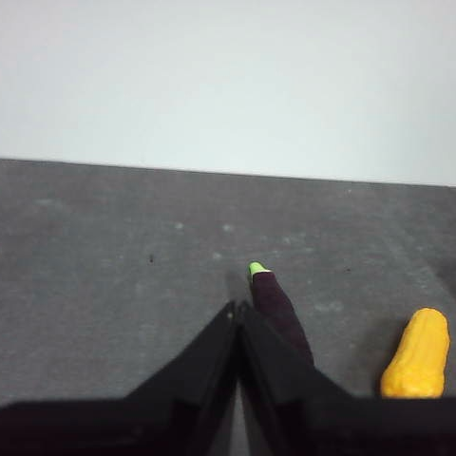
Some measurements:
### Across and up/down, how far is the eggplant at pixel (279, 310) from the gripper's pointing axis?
It's 3.8 centimeters to the right and 13.3 centimeters down in the gripper's frame.

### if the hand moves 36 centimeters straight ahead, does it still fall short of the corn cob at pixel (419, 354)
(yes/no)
No

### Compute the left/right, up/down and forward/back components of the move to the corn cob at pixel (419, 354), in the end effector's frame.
The fingertips will meet the corn cob at pixel (419, 354) after a gripper-frame move of 14.8 centimeters to the right, 14.8 centimeters down and 18.0 centimeters forward.

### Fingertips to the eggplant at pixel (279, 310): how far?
I estimate 26.3 centimeters.

